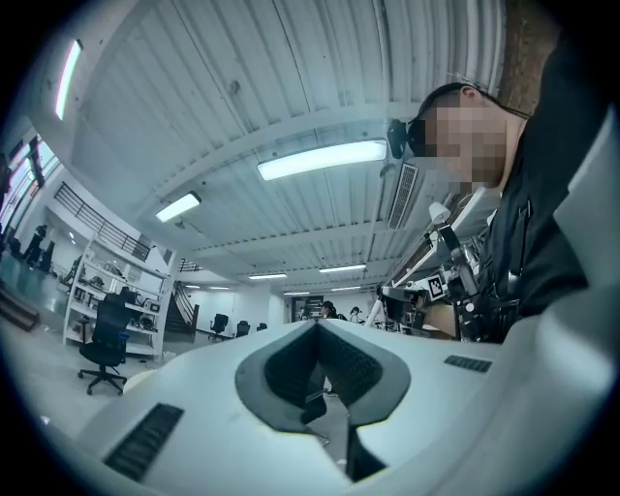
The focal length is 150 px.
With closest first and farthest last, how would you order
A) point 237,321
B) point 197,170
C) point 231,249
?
point 197,170, point 231,249, point 237,321

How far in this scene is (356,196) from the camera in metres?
2.07

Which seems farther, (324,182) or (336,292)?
(336,292)

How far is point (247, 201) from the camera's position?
2.13m

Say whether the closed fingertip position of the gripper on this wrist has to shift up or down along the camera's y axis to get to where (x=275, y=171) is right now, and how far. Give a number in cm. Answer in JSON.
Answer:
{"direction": "up", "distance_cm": 76.7}

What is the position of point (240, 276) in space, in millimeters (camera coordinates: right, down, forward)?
(-2493, 1068, 4779)

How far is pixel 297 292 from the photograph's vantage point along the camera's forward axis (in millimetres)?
5019

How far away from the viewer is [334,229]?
275.7 centimetres

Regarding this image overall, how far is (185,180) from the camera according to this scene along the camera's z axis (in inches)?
56.36

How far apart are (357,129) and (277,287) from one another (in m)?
5.20

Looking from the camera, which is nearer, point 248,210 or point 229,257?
point 248,210

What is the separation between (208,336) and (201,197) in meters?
5.73

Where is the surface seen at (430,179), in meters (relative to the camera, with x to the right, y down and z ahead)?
(1.397, -0.785, 1.356)

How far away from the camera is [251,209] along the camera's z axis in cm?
228.7

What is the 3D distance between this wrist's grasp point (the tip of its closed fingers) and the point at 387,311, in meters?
0.39

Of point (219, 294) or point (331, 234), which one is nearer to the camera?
point (331, 234)

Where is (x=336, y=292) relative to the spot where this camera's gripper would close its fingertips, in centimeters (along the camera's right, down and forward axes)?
(89.9, 163.4, 507.6)

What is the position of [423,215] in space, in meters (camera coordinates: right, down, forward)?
(1.733, -0.476, 1.921)

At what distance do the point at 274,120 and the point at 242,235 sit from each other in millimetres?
2383

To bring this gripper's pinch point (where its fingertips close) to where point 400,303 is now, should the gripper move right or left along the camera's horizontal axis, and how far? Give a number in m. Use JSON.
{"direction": "right", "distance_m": 0.244}

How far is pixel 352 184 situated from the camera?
188.1 cm

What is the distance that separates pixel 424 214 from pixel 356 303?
13.209ft

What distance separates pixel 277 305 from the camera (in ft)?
16.97

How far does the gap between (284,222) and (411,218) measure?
2134 millimetres

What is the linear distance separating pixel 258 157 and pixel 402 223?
2.37m

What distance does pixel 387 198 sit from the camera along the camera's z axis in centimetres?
210.0

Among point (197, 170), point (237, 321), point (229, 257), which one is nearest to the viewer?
point (197, 170)
